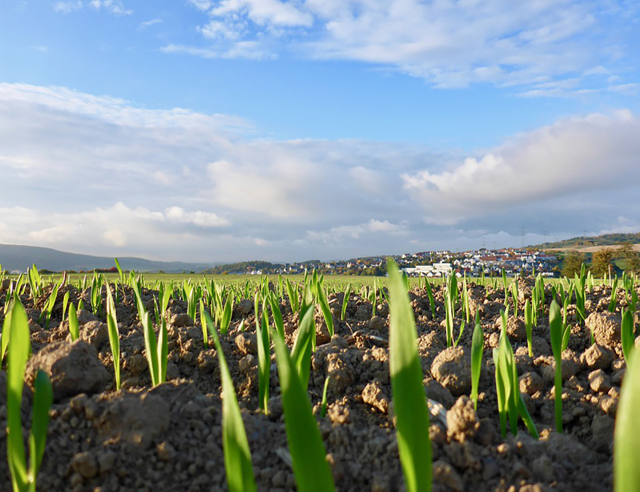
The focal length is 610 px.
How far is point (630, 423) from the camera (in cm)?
19.8
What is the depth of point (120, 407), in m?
0.314
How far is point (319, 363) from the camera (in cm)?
44.4
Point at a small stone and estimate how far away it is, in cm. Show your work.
Location: (453, 370)
Endpoints: (446, 348), (461, 395)
Apparent size = √((461 − 446)² + (395 − 348)²) = 49 px
Actual size ≈ 3.3 cm
Distance from the camera = focal length × actual size / apparent size = 610 × 3.3 / 49 = 41.1 cm
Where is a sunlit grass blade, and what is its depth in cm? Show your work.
Location: (558, 359)
Endpoints: (554, 299), (560, 431)
Apparent size = √((560 − 554)² + (431 − 299)²) = 132 px
Actual size ≈ 7.6 cm
Distance from the camera = focal length × actual size / apparent size = 610 × 7.6 / 132 = 35.1 cm
